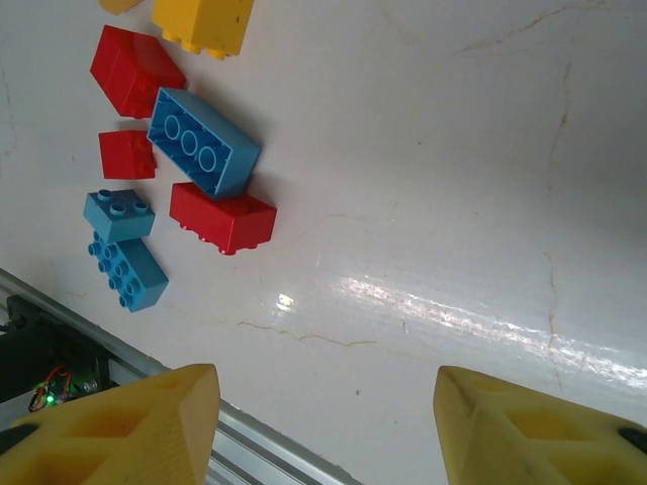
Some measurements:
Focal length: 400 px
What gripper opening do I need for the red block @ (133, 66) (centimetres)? ~4.3 cm.
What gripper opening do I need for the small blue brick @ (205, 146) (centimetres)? ~3.5 cm.
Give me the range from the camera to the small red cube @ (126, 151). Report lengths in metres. ~0.256 m.
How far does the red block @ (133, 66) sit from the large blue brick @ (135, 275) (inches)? ~5.3 in.
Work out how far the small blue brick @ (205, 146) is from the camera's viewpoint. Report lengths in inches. ~8.2 in.
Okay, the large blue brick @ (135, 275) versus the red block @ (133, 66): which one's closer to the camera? The red block.
